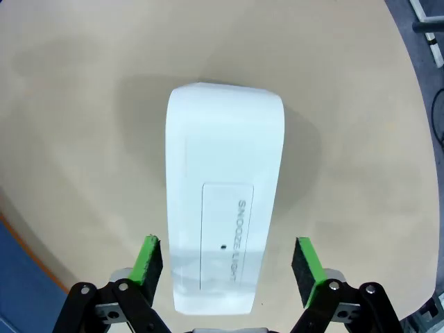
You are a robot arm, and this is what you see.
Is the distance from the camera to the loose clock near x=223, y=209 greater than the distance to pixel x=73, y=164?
no

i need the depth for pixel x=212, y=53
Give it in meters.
approx. 0.143m

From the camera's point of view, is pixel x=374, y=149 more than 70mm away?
yes

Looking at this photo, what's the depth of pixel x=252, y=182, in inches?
approx. 3.8in

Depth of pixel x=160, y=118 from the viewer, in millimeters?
approx. 161mm

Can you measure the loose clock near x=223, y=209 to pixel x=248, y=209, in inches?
approx. 0.4in

